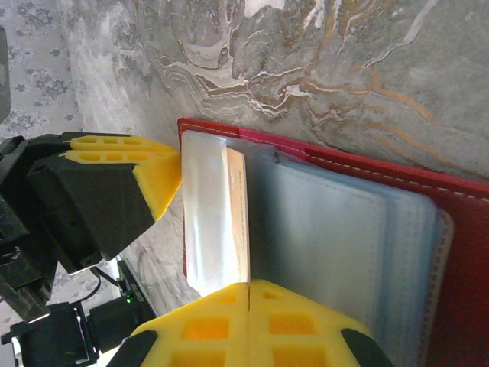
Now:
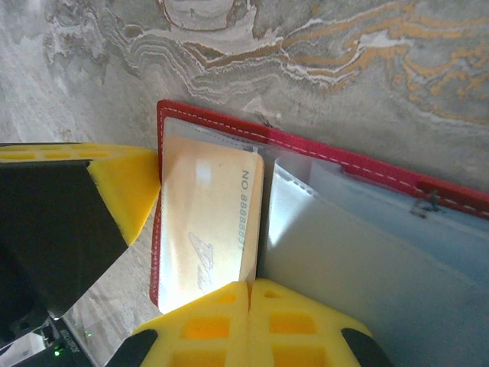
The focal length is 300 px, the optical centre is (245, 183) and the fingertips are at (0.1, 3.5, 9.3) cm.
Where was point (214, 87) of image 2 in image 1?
[213, 109]
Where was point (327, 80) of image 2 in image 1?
[272, 113]
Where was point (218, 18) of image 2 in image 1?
[213, 61]
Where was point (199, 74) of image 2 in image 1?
[204, 98]
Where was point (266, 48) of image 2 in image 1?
[239, 86]
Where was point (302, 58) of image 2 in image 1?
[258, 96]
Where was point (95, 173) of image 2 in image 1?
[137, 174]
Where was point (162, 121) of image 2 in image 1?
[181, 133]
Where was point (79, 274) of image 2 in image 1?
[123, 236]
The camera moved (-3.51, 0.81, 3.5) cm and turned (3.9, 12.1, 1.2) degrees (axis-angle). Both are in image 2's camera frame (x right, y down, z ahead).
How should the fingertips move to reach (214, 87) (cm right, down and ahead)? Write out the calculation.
In image 1: (213, 109)
Lens distortion: small
With the camera's turn undone = (213, 109) rotated by (-3.9, -12.1, -1.2) degrees = (146, 129)
Shift in x = 146 - 214 = -68 px
Pixels from centre = 146 - 245 = -99 px
Depth = (focal length * move right - pixels from centre * move ahead) / shift = (300 * (-3.51) - (-99) * 3.5) / (-68) = (-1053 - (-346.5)) / (-68) = -706.5 / (-68) = 10.4 cm
Right of the camera = (x - centre x) * depth / focal length = (214 - 245) * 10.4 / 300 = -1.1 cm
Down from the camera = (y - centre y) * depth / focal length = (87 - 183) * 10.4 / 300 = -3.3 cm
Offset = (right, down, depth) - fingertips = (-1.1, -3.3, 10.4) - (0.1, 3.5, 9.3) = (-1.2, -6.8, 1.1) cm
Between the fingers? no
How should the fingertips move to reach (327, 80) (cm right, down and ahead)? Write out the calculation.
In image 1: (272, 113)
Lens distortion: small
With the camera's turn undone = (272, 113) rotated by (-3.9, -12.1, -1.2) degrees = (207, 134)
Shift in x = 207 - 327 = -120 px
Pixels from centre = 207 - 245 = -38 px
Depth = (focal length * move right - pixels from centre * move ahead) / shift = (300 * (-3.51) - (-38) * 3.5) / (-120) = (-1053 - (-133)) / (-120) = -920 / (-120) = 7.7 cm
Right of the camera = (x - centre x) * depth / focal length = (327 - 245) * 7.7 / 300 = 2.1 cm
Down from the camera = (y - centre y) * depth / focal length = (80 - 183) * 7.7 / 300 = -2.6 cm
Offset = (right, down, depth) - fingertips = (2.1, -2.6, 7.7) - (0.1, 3.5, 9.3) = (2.0, -6.1, -1.6) cm
Between the fingers? no
